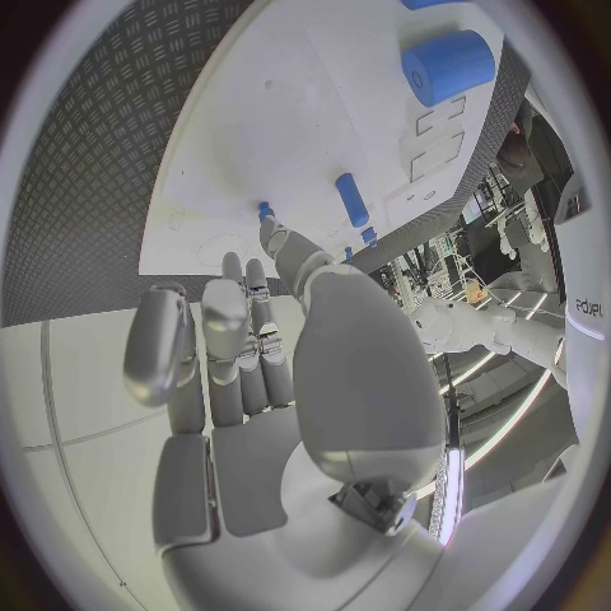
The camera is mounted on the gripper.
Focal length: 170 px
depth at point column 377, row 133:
4 inches
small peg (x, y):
column 265, row 208
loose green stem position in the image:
Not in the image
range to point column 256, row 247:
9 inches
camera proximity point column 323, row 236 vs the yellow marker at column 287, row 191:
Not in frame
